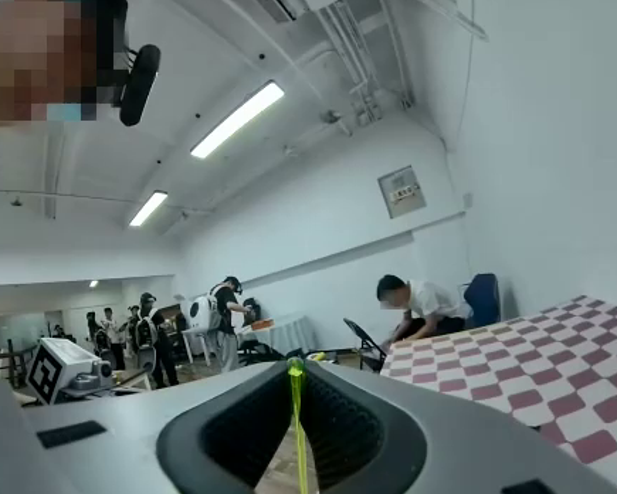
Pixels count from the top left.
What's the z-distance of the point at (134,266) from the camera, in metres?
Roughly 3.718 m.
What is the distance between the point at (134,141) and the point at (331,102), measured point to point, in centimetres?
Roughly 260.1 cm in a straight line.
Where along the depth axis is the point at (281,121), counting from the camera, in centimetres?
The depth is 261.2 cm.
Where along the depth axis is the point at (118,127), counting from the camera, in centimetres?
Roughly 186.8 cm.
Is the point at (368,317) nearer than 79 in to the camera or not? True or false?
False
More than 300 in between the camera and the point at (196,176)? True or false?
False
